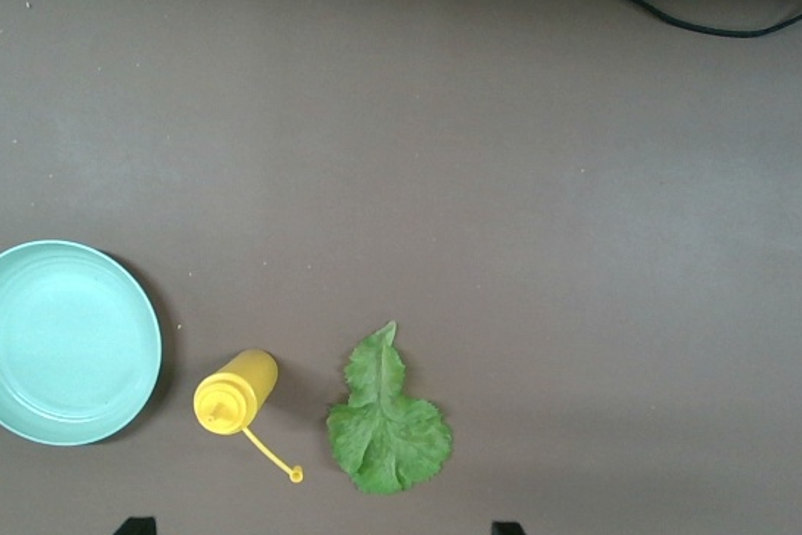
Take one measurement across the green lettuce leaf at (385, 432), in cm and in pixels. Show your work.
Real size: about 14.4 cm
Edge pixels: (348, 359), (413, 486)
Size in pixels = sqrt((413 - 348)^2 + (486 - 359)^2) = 143 px
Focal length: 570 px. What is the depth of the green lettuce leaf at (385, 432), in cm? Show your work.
Distance from the camera = focal length * real size / size in pixels = 570 * 14.4 / 143 = 57.4 cm
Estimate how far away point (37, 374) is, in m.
0.562
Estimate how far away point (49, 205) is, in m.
0.549
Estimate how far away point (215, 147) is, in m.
0.541
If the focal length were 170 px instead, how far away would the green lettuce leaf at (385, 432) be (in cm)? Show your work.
Distance from the camera = focal length * real size / size in pixels = 170 * 14.4 / 143 = 17.1 cm
